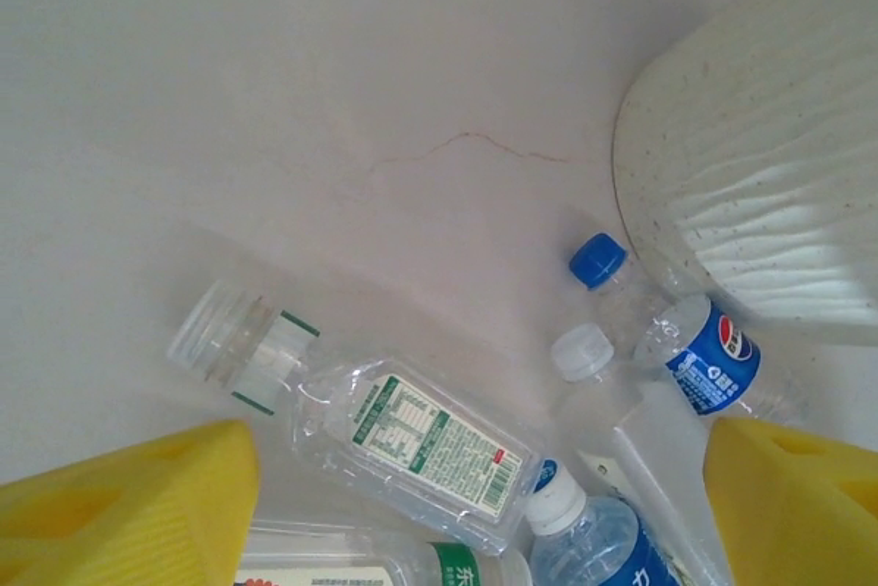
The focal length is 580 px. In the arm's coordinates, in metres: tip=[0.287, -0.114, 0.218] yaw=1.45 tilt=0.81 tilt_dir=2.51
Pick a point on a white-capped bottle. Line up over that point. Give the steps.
White-capped bottle: pixel (370, 417)
Going straight down, the gripper lands at: (304, 404)
Gap right in the picture ≈ 0.024 m
Gap up in the picture ≈ -0.005 m
Picture right, in the arm's axes = (cos(yaw), sin(yaw)) = (cos(1.45), sin(1.45)) = (0.121, 0.993)
Picture up, in the arm's axes = (-sin(yaw), cos(yaw)) = (-0.993, 0.121)
Move = gap right * picture right + gap up * picture up = 0.024 * (0.121, 0.993) + (-0.005) * (-0.993, 0.121) = (0.008, 0.023) m
Goal = tip + move = (0.287, -0.114) + (0.008, 0.023) = (0.295, -0.091) m
Length of the move = sqrt(0.008^2 + 0.023^2) = 0.024 m
Lined up to begin with (within 0.02 m)? 0.024 >= 0.02, so no
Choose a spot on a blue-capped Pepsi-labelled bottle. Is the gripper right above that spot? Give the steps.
Blue-capped Pepsi-labelled bottle: pixel (726, 375)
Going straight down, the gripper lands at: (304, 404)
Gap right in the picture ≈ 0.221 m
Gap up in the picture ≈ 0.008 m
Picture right, in the arm's axes = (cos(yaw), sin(yaw)) = (cos(1.45), sin(1.45)) = (0.121, 0.993)
Picture up, in the arm's axes = (-sin(yaw), cos(yaw)) = (-0.993, 0.121)
Move = gap right * picture right + gap up * picture up = 0.221 * (0.121, 0.993) + 0.008 * (-0.993, 0.121) = (0.019, 0.220) m
Goal = tip + move = (0.287, -0.114) + (0.019, 0.220) = (0.306, 0.106) m
Length of the move = sqrt(0.019^2 + 0.220^2) = 0.221 m
Lined up (within 0.02 m)? 0.221 >= 0.02, so no
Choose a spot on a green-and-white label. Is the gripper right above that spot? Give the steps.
Green-and-white label: pixel (403, 426)
Going straight down, the gripper lands at: (304, 404)
Gap right in the picture ≈ 0.037 m
Gap up in the picture ≈ -0.010 m
Picture right, in the arm's axes = (cos(yaw), sin(yaw)) = (cos(1.45), sin(1.45)) = (0.121, 0.993)
Picture up, in the arm's axes = (-sin(yaw), cos(yaw)) = (-0.993, 0.121)
Move = gap right * picture right + gap up * picture up = 0.037 * (0.121, 0.993) + (-0.010) * (-0.993, 0.121) = (0.014, 0.036) m
Goal = tip + move = (0.287, -0.114) + (0.014, 0.036) = (0.301, -0.078) m
Length of the move = sqrt(0.014^2 + 0.036^2) = 0.039 m
Lined up (within 0.02 m)? 0.039 >= 0.02, so no
